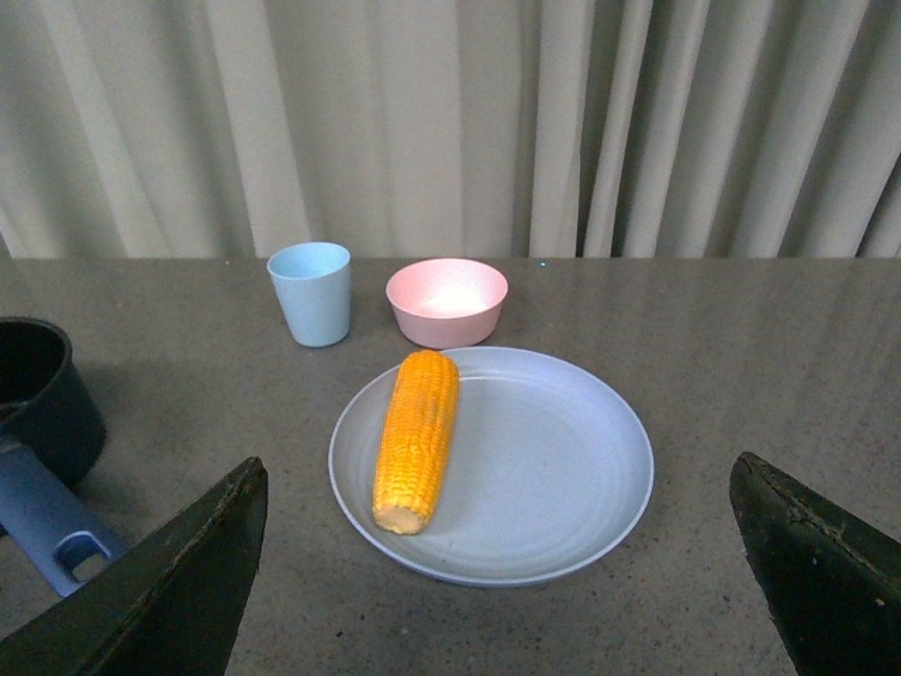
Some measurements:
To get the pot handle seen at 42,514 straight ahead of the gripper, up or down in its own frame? down
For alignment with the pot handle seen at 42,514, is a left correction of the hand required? yep
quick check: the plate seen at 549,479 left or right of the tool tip right
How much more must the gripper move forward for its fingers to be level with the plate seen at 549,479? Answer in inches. 8.7in
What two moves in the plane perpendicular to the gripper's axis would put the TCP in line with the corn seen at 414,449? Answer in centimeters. left 3.3cm and down 17.5cm
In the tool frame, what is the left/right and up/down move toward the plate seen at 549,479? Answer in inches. right 2.4in and down 8.4in
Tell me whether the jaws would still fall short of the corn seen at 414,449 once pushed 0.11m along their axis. yep
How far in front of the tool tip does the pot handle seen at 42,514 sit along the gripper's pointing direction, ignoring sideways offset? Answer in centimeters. 12.0cm
